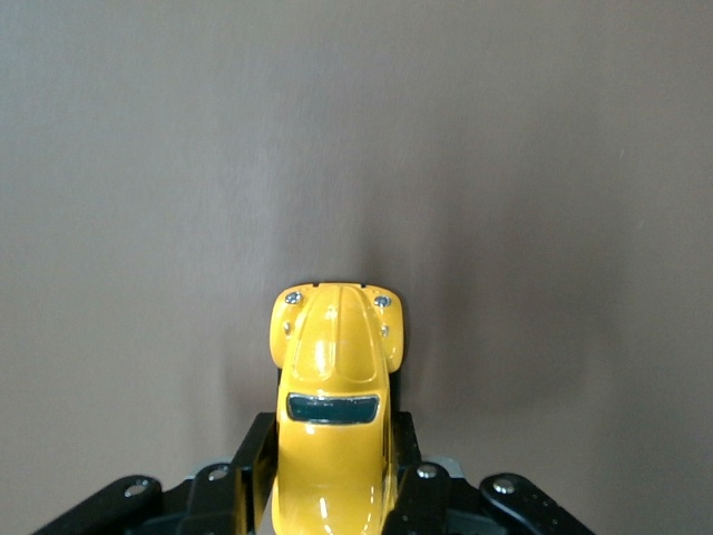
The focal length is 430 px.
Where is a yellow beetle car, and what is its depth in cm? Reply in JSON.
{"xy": [334, 414], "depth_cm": 13.7}
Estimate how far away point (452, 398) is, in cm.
16.7
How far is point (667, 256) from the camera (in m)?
0.162
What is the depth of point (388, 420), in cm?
14.6
